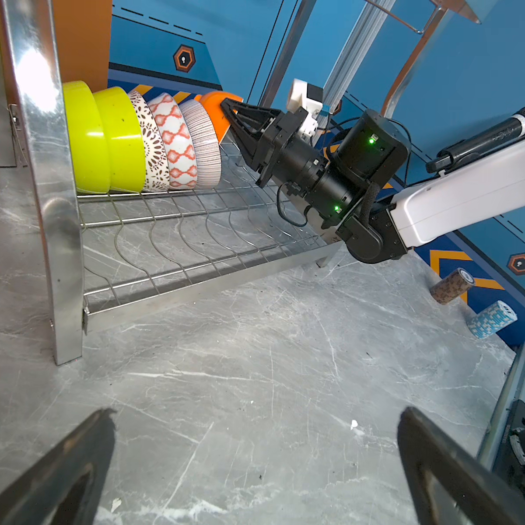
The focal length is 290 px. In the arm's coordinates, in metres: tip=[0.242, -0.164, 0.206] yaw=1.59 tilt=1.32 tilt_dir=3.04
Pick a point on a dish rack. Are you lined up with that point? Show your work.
Dish rack: pixel (52, 182)
Where the gripper would land if it went straight down: (151, 520)
Offset right in the image ≈ -0.111 m
Offset up in the image ≈ 0.110 m
Image right, in the arm's axes = (cos(yaw), sin(yaw)) = (cos(1.59), sin(1.59)) = (-0.019, 1.000)
Image up, in the arm's axes = (-sin(yaw), cos(yaw)) = (-1.000, -0.019)
Move = offset right · image right + offset up · image up = -0.111 · (-0.019, 1.000) + 0.110 · (-1.000, -0.019) = (-0.108, -0.113) m
Goal = tip + move = (0.242, -0.164) + (-0.108, -0.113) = (0.134, -0.277) m
Length of the move = √((-0.108)² + (-0.113)²) = 0.156 m
Lined up (within 0.02 m)? 0.156 ≥ 0.02, so no
